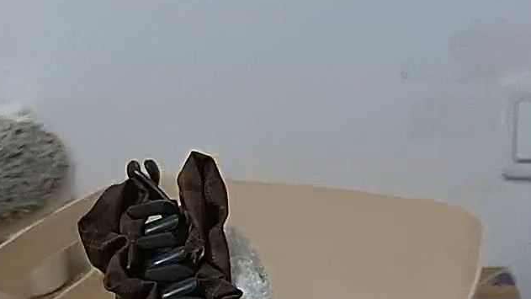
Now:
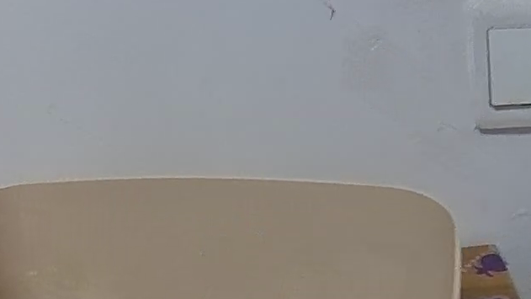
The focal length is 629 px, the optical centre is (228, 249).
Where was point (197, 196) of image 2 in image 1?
[302, 199]
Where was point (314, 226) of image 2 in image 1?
[383, 227]
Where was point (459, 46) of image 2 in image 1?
[495, 111]
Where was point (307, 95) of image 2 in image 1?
[379, 137]
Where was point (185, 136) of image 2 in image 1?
[283, 157]
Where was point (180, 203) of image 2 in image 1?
[288, 203]
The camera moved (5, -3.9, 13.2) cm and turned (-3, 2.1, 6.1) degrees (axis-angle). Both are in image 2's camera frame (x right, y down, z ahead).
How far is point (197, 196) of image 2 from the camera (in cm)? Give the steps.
Match in image 1: (302, 199)
Lens distortion: small
Corrected for the turn = (302, 199) rotated by (3, -2.1, -6.1) degrees = (272, 160)
Disparity in x = 272 - 197 = 75 px
Pixels from centre = 272 - 228 = 44 px
Depth = (focal length * move right - pixels from centre * move ahead) / disparity = (629 * 5 - 44 * 13.2) / 75 = (3145 - 580.8) / 75 = 2564.2 / 75 = 34.2 cm
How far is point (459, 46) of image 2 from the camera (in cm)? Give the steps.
Match in image 1: (495, 111)
Lens distortion: too large to triangulate
Depth ≈ 38.2 cm
